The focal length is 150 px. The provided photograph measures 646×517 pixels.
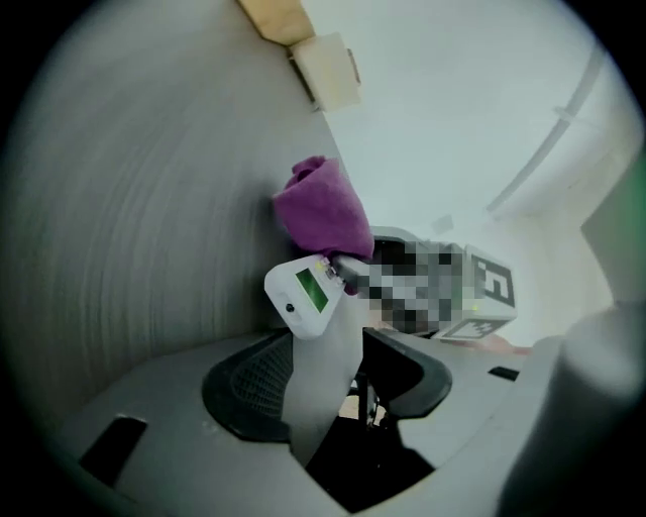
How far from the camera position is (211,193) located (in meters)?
0.070

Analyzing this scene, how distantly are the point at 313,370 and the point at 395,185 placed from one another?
103.7 centimetres

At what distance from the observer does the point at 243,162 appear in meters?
0.095

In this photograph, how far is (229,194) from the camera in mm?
82

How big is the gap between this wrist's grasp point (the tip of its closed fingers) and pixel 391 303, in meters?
0.057

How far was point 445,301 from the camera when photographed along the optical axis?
12.1cm

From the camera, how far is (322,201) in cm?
11.0

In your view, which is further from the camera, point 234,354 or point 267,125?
point 267,125

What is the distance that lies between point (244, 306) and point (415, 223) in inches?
66.08

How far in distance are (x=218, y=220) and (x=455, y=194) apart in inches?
56.72

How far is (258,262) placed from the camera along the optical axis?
0.331 ft

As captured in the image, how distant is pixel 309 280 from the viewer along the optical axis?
99mm

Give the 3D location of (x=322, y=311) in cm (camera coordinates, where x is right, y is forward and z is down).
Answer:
(-0.2, 9.6, 3.6)

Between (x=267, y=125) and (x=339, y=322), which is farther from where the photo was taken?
(x=339, y=322)

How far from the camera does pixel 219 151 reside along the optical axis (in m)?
0.074

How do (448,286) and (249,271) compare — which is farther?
(448,286)

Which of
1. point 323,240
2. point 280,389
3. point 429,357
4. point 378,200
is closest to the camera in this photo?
point 429,357

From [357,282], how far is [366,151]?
73.7cm

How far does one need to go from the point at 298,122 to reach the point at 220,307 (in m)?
0.289

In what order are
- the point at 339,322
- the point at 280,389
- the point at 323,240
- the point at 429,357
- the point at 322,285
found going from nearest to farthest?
1. the point at 429,357
2. the point at 280,389
3. the point at 322,285
4. the point at 323,240
5. the point at 339,322

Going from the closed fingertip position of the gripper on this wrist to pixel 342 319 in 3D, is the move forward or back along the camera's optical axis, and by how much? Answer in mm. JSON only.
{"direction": "forward", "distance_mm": 152}

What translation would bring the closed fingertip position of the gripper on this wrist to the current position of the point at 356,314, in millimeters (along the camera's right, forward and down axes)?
(74, 273, 100)

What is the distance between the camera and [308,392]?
0.119 metres

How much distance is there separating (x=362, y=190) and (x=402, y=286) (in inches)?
36.03

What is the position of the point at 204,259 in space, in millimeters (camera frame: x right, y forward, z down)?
(-60, 64, 1)

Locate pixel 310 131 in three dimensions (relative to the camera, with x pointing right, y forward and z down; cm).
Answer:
(-3.2, 26.2, -25.7)

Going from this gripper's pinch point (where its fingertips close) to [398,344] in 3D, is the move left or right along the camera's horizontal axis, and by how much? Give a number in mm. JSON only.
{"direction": "right", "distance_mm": 27}
